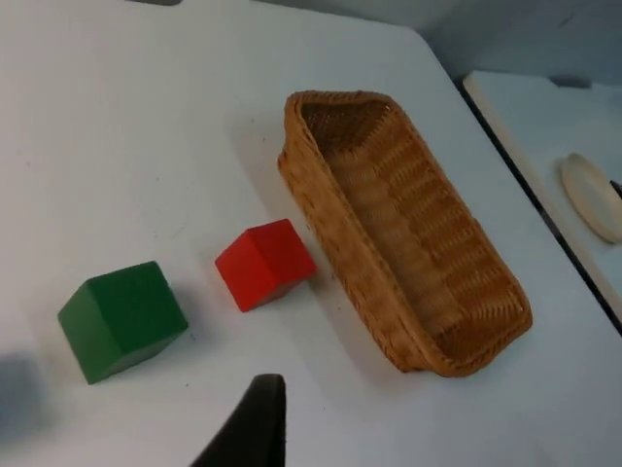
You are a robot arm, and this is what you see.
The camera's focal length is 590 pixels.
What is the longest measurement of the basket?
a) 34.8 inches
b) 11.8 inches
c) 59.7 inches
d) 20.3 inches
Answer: b)
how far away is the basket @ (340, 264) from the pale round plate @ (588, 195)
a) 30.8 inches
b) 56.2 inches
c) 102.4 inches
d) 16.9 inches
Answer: a)
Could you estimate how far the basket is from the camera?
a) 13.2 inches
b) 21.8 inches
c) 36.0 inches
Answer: b)
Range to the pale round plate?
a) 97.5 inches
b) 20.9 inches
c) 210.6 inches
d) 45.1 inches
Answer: d)
